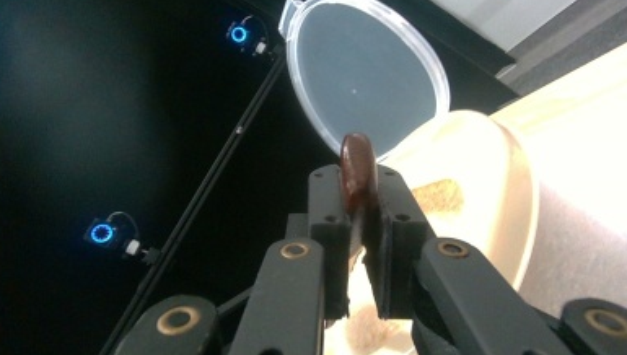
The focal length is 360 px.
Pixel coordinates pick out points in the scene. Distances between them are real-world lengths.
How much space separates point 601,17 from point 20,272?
7.338 ft

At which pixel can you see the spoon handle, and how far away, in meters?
[355,173], 0.090 meters

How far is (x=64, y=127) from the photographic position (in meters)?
1.11

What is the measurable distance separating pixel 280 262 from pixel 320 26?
0.724 ft

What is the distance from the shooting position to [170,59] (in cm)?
127.1

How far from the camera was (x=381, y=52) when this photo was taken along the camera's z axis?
21.6 centimetres

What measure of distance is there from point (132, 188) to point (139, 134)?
7.14 inches

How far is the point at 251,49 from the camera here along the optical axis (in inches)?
55.07

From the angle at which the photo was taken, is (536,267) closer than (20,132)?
Yes

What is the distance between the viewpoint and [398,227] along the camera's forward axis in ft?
0.25

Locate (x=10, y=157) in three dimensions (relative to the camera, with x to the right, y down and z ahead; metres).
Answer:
(-0.885, -0.060, 1.045)

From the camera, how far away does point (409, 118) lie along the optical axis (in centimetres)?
24.2

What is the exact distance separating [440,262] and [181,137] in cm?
126.8

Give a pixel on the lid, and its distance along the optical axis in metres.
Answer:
(367, 69), 0.240 metres

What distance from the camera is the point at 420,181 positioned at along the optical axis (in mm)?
246

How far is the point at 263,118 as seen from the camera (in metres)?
1.34

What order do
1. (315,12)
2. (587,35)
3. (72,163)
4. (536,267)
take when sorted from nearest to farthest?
(536,267) → (315,12) → (72,163) → (587,35)

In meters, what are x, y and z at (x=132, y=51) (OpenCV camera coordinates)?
(-0.625, -0.437, 1.226)

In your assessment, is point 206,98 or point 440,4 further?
point 440,4
